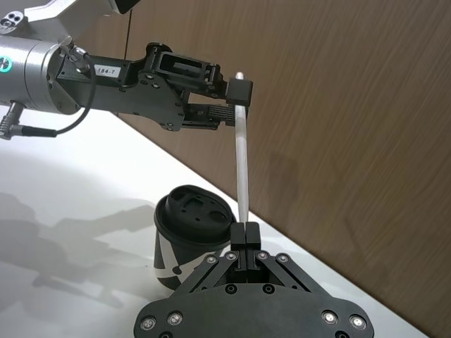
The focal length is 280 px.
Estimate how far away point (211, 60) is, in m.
0.50
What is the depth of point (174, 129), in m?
0.27
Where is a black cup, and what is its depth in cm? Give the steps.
Position in the image: (193, 218)
Endpoints: (154, 255), (223, 200)
Span in the image = √((223 - 154)² + (255 - 200)²) = 88 px
Physical span ≈ 9.5 cm
Distance from the camera = focal length · physical span / span in the image = 280 · 9.5 / 88 = 30.2 cm
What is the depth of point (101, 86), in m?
0.23
